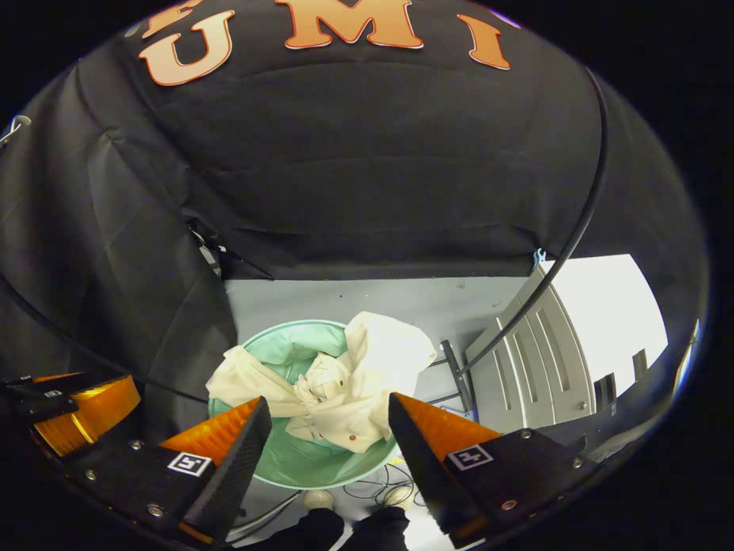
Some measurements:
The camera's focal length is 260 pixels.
**For this image, determine the depth of the spot at 487,276. I need it in cm. A rough figure will do.**
131 cm

**For this image, determine the depth of the spot at 370,173. I need it in cm. A rough figure will do.**
79 cm

**For this image, determine the depth of the spot at 473,146. I need it in cm. A rough figure will do.**
70 cm

**For this image, determine the depth of the spot at 406,115. I need it in cm. A rough figure will do.**
61 cm

